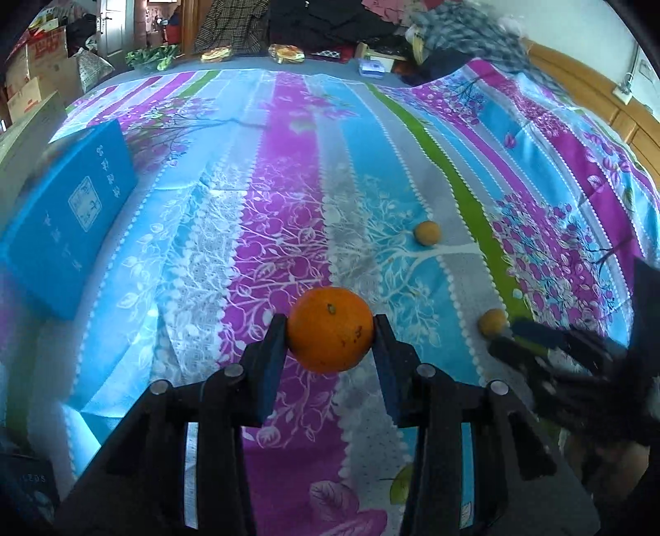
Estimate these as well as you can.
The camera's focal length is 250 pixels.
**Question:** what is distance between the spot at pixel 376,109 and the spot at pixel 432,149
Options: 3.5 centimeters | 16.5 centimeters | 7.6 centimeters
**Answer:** 16.5 centimeters

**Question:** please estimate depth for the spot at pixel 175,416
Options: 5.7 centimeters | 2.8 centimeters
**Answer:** 5.7 centimeters

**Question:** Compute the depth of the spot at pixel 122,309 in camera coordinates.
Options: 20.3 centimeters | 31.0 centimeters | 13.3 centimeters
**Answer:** 13.3 centimeters

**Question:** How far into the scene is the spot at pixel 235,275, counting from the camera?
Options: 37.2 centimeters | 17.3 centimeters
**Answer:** 17.3 centimeters

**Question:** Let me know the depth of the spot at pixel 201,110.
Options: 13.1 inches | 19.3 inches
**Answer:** 13.1 inches

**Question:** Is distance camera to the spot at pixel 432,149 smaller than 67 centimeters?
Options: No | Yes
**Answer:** Yes

